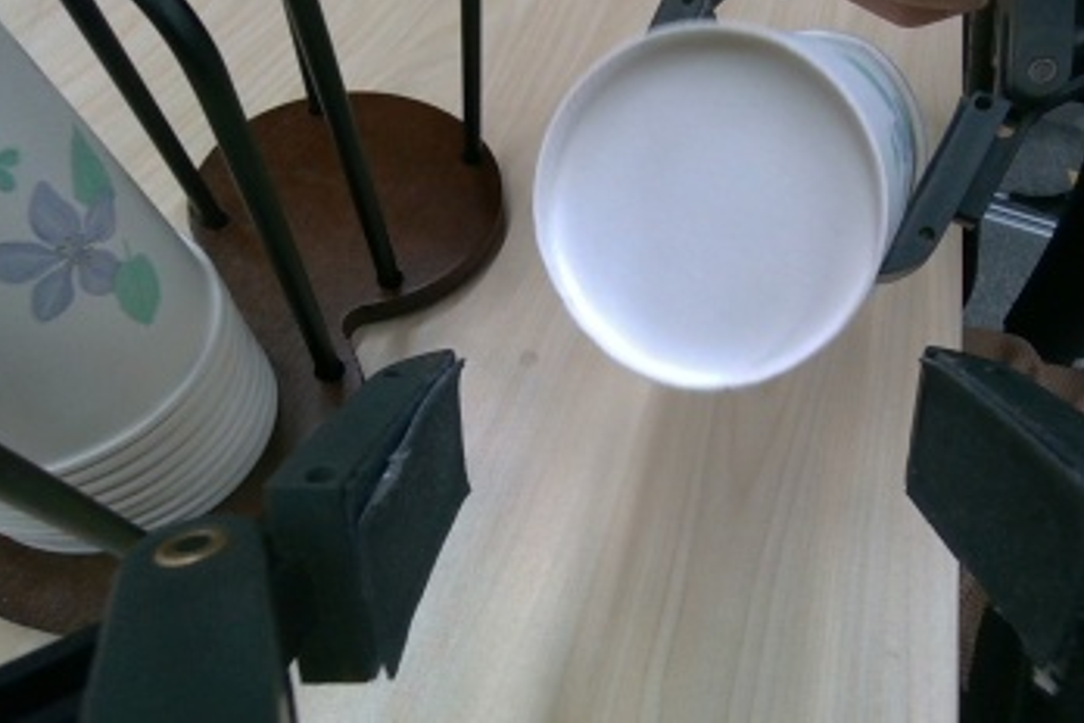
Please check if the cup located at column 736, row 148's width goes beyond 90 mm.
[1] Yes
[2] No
2
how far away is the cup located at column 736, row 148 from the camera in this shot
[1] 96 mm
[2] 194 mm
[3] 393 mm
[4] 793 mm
1
